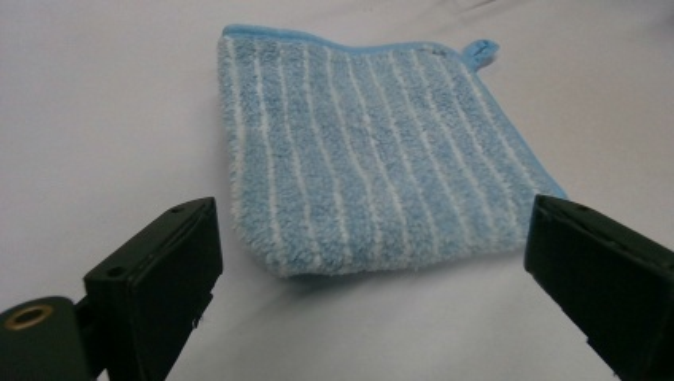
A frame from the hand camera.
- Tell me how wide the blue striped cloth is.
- 5.7 inches
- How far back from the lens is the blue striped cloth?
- 6.5 inches
